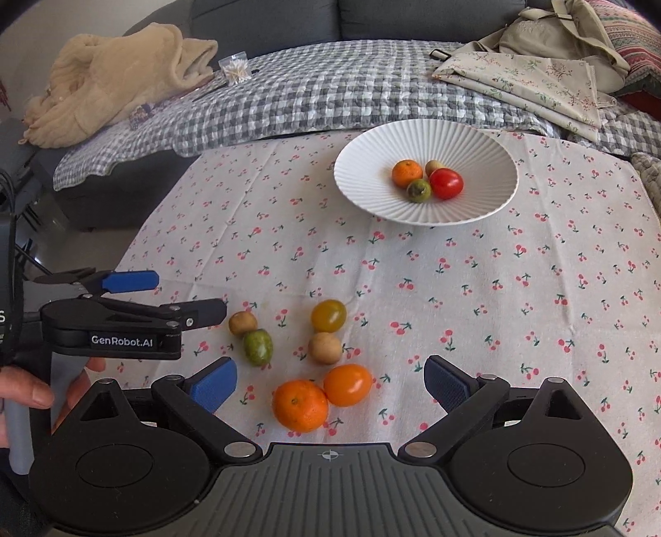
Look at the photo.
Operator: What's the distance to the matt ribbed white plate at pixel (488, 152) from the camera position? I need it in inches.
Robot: About 12.6 in
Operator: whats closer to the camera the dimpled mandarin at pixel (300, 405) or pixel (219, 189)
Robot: The dimpled mandarin at pixel (300, 405)
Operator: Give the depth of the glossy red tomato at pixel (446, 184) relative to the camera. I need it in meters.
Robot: About 0.308 m
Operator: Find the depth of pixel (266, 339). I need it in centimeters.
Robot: About 26.5 cm
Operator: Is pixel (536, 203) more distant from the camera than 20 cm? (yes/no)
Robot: Yes
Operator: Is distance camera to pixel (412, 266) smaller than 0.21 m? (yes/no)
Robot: No
